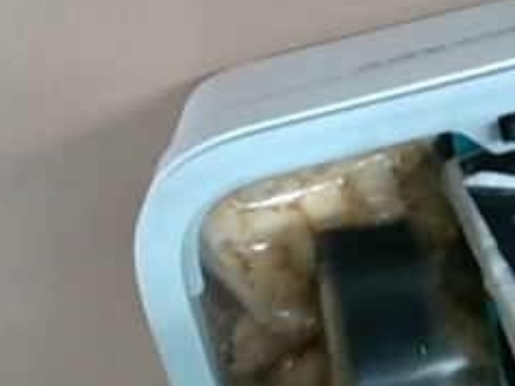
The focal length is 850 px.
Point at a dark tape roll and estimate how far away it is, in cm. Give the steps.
Pixel: (392, 358)
Endpoints: (333, 368), (451, 352)
Size in pixels = sqrt((451 - 333)**2 + (368 - 352)**2) = 119 px
True size ~ 2.3 cm
Depth = focal length * true size / size in pixels = 850 * 2.3 / 119 = 16.4 cm
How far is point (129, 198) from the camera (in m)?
0.260
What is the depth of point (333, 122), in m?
0.142
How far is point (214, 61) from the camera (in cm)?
25.2
